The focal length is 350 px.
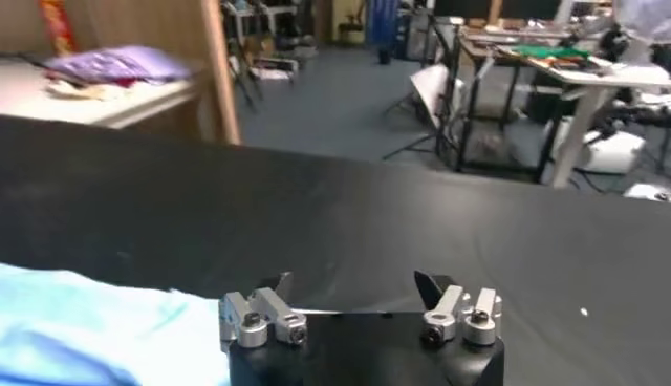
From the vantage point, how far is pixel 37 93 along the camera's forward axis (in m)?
0.888

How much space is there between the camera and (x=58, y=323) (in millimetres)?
276

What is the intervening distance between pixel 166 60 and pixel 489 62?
1.534m

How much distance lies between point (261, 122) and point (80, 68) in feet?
7.346

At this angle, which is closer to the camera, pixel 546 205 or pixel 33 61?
pixel 546 205

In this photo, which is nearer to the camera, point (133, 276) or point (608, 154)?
point (133, 276)

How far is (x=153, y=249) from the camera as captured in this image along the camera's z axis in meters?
0.378

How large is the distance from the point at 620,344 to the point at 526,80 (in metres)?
3.769

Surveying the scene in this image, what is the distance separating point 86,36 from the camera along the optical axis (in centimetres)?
135.8

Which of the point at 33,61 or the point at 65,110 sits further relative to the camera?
the point at 33,61

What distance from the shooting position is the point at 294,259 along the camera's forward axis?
0.369m

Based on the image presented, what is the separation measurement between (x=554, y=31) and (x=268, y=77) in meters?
3.040

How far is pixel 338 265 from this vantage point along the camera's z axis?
14.26 inches

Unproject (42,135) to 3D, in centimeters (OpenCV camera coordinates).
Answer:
(-55.5, -11.8, 64.0)

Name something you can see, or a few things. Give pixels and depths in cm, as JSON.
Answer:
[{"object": "shirt", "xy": [85, 329], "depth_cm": 27.5}]

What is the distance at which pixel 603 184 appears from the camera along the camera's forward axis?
2.161 m

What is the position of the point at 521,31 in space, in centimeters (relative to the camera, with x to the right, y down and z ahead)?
(144.9, -132.1, 270.8)

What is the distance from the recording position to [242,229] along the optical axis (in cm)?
41.3
